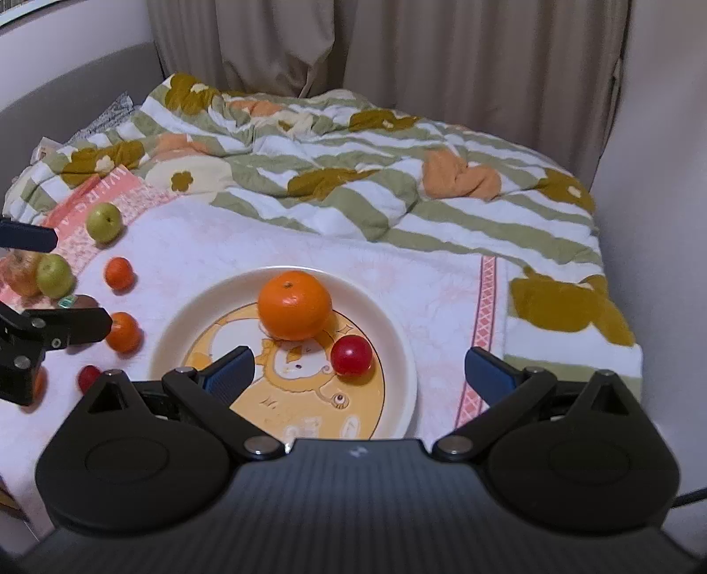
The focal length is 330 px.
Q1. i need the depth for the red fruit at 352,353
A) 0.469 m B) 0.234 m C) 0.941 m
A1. B)

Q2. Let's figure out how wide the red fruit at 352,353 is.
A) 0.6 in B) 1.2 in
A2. B)

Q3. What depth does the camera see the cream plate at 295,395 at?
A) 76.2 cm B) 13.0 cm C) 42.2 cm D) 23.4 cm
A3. D)

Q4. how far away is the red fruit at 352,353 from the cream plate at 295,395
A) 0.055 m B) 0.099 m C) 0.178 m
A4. A)

